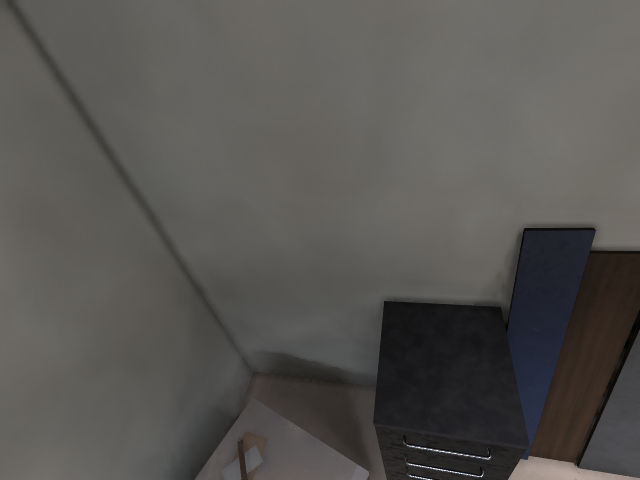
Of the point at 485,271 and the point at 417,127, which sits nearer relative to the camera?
the point at 417,127

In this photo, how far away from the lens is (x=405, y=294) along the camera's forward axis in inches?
56.47

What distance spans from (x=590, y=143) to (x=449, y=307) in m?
0.756

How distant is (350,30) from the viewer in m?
0.814

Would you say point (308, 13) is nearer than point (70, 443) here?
Yes

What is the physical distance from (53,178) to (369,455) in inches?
74.51

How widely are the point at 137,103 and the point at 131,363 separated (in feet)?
3.179

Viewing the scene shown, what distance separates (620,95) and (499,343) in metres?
0.846

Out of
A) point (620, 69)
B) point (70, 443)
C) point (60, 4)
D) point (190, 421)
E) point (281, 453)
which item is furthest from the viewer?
point (190, 421)

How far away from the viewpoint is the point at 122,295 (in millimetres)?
1293

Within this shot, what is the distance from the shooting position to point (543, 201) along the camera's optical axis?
1.013 metres

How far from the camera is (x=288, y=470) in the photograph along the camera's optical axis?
1.252m

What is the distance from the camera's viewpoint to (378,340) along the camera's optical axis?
1.722m

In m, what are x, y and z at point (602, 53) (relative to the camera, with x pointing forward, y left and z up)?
(0.744, -0.621, 0.410)

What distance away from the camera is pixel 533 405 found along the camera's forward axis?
1464 mm

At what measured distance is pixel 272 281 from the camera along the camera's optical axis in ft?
5.143

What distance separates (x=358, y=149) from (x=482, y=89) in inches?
13.95

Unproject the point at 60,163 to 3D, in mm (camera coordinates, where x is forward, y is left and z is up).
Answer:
(1069, 819, 242)

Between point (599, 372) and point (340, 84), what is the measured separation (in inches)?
56.94

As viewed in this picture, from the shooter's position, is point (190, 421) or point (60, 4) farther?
point (190, 421)

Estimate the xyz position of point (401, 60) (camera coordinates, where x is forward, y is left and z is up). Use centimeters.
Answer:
(83.5, -20.1, 44.3)

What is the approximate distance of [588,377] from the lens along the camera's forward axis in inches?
52.73

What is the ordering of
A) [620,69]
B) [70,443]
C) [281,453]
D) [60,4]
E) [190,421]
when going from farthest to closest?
[190,421] > [281,453] > [70,443] > [60,4] > [620,69]
